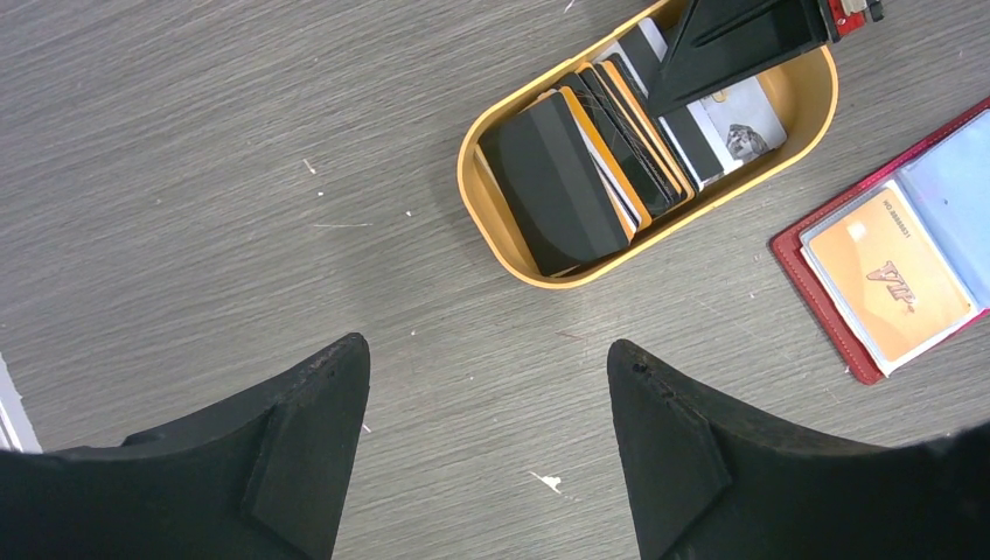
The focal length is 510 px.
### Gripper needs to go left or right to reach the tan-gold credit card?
Right.

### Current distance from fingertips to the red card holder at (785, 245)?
Around 0.223 m.

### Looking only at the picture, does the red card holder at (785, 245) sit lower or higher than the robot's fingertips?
Higher.

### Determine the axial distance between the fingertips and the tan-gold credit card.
Around 0.108 m.

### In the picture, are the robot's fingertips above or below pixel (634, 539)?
Above.

